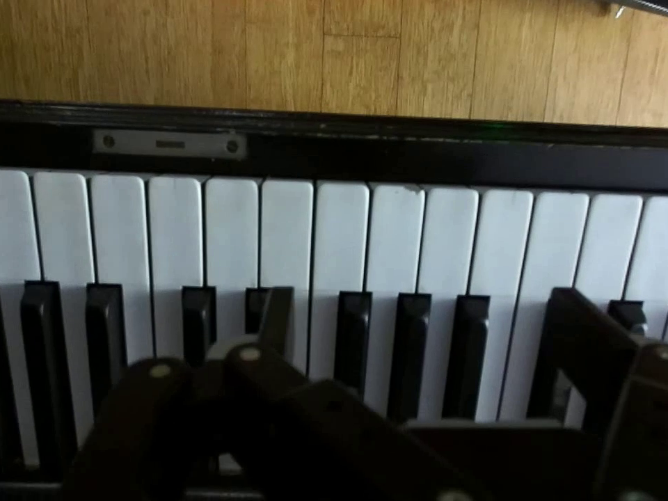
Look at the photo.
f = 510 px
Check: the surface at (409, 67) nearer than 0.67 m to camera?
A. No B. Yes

A.

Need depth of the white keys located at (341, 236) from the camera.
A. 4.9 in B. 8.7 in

B.

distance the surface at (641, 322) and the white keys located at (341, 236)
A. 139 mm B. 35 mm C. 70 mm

A.

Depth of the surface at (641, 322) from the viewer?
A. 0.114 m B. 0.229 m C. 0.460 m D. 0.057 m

B.

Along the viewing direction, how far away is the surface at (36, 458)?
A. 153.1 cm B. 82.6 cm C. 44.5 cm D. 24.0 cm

D.

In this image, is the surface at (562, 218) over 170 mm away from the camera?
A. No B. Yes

B.

